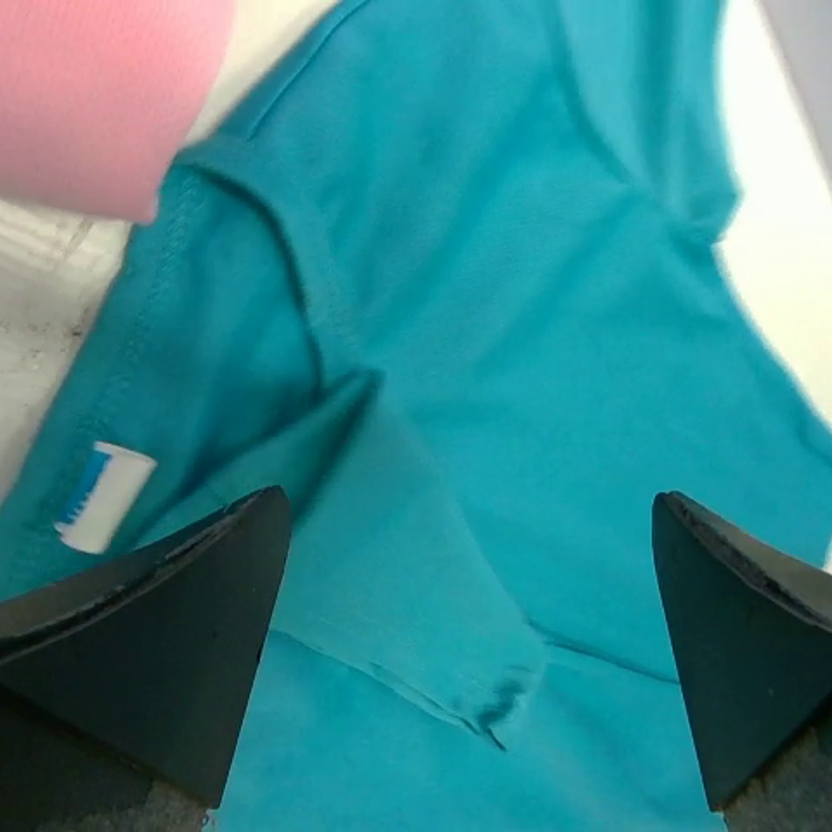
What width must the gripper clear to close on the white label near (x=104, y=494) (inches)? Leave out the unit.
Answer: 0.5
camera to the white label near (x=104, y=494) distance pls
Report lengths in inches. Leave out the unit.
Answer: 6.7
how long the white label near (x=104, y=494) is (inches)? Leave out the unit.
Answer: 1.1
